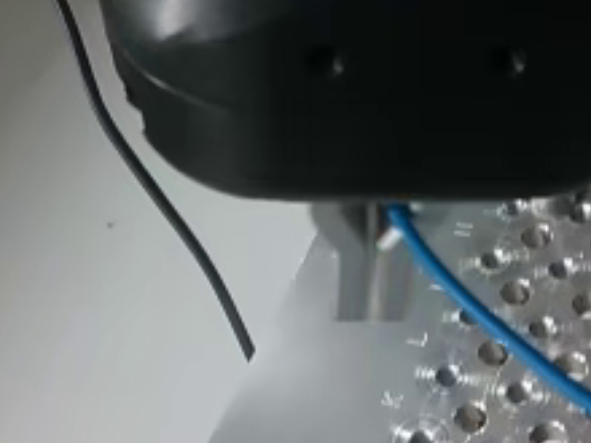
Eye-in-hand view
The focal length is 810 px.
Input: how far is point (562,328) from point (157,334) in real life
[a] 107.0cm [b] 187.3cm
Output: a
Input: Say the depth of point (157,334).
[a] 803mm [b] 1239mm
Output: b
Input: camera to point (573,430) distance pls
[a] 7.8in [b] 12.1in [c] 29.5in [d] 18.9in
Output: a
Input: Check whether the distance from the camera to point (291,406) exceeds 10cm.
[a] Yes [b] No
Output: a
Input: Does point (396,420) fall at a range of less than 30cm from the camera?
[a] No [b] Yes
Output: b
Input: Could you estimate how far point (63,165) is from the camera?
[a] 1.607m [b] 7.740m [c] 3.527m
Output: a
